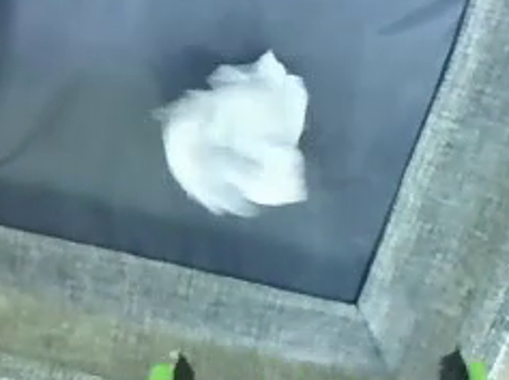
- I'm about to grab the paper. How wide is it?
(a) 6 cm
(b) 17 cm
(c) 10 cm
(d) 3 cm
- a
- How far back from the lens is the paper?
(a) 30 cm
(b) 16 cm
(c) 8 cm
(d) 57 cm
- a
